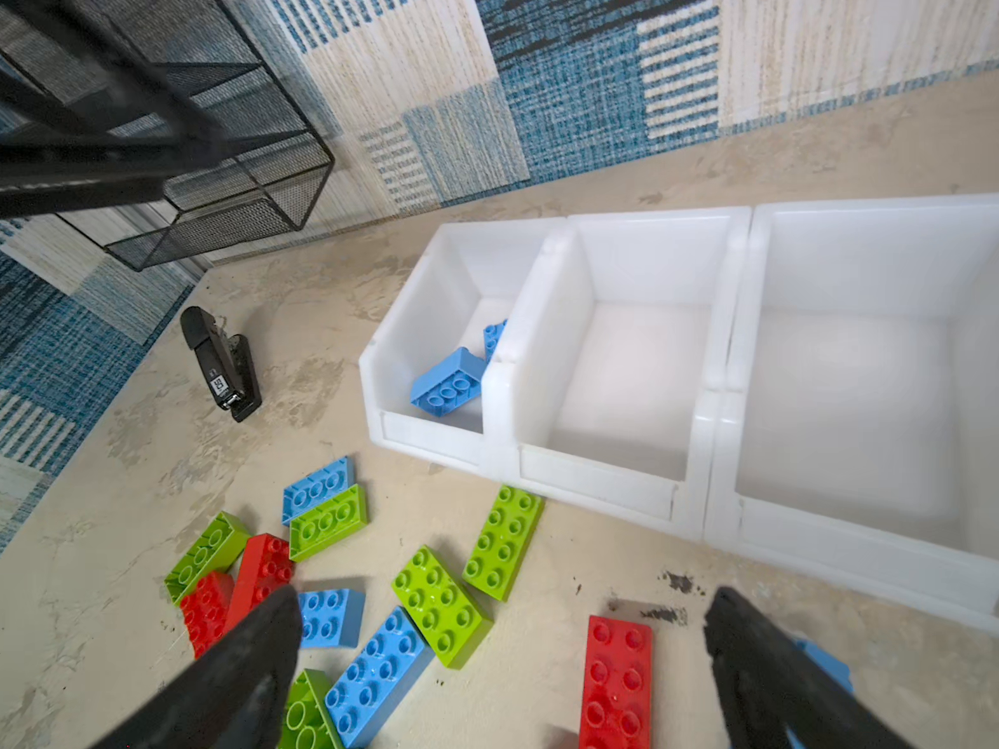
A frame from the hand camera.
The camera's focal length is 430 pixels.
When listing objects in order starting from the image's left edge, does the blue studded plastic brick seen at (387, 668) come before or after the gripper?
before
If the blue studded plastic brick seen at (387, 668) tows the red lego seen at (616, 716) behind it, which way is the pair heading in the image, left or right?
left
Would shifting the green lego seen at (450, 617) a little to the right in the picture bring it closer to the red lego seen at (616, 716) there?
yes
